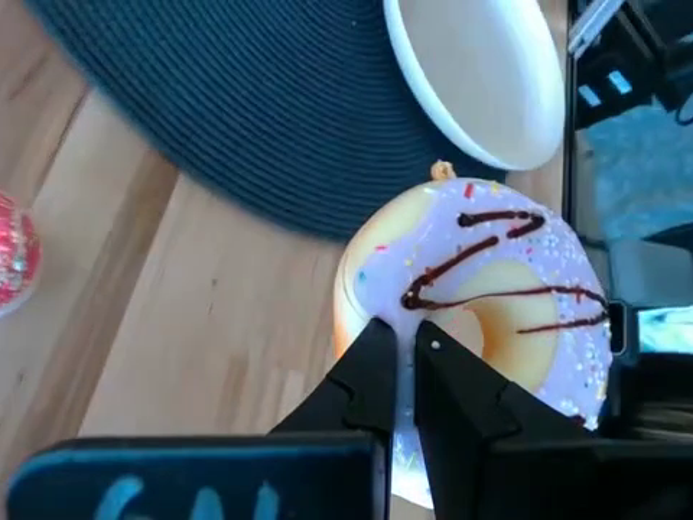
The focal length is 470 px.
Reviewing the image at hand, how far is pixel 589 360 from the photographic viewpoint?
0.430ft

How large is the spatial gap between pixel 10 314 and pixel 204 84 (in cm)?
13.0

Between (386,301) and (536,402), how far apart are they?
0.046m

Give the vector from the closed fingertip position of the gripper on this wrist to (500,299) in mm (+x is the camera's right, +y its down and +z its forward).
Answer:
(26, -9, 17)

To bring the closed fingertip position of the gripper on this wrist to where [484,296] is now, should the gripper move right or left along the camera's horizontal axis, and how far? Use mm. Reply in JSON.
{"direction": "right", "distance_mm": 21}

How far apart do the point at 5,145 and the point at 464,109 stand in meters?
0.280

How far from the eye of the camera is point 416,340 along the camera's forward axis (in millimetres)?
95

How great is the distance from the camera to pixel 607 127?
2.409 metres

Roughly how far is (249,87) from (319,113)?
1.72 inches

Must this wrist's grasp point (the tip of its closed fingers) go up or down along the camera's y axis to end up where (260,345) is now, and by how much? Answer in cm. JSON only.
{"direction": "down", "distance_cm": 2.1}

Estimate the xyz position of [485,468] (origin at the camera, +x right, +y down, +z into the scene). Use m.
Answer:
(0.018, 0.027, 0.060)

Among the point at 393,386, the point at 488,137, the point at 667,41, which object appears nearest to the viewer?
the point at 393,386

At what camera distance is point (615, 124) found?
236.8cm

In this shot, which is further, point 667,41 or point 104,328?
point 667,41

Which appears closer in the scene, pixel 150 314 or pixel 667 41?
pixel 150 314

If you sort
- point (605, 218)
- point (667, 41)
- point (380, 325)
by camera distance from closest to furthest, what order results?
point (380, 325), point (667, 41), point (605, 218)

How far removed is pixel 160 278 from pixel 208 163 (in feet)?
0.189

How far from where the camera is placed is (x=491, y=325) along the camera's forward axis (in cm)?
13.1

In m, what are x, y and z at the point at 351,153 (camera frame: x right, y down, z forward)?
(0.003, -0.063, 0.278)

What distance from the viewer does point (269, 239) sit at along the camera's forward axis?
0.238 metres

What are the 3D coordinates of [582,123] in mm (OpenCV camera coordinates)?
(375, -217, 724)

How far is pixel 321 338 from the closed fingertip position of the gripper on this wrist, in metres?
0.142

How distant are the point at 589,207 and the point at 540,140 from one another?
2.245 m

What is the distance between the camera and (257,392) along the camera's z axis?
8.67 inches

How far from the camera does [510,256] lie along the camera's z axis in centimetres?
12.3

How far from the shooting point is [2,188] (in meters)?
0.176
